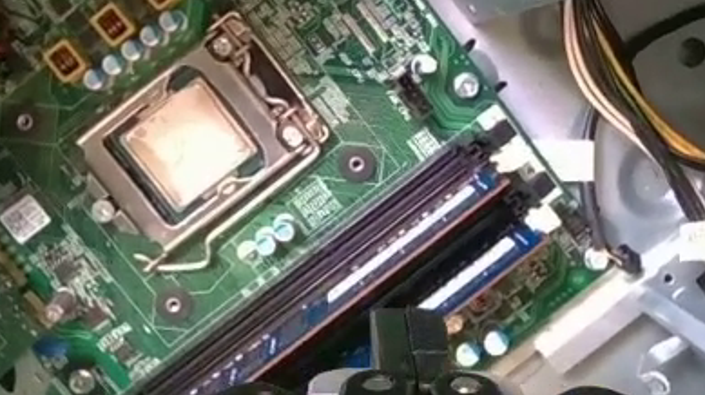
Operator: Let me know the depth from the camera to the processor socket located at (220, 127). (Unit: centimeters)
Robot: I'd estimate 22.3 cm.
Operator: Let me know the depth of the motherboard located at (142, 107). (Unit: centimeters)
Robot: I'd estimate 22.3 cm.
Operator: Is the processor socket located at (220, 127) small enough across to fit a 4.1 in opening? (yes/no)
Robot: yes
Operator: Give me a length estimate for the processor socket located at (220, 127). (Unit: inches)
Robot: About 2.7 in, I think.
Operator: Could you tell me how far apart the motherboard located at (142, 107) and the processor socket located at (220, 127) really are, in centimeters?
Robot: 2.5 cm or so.
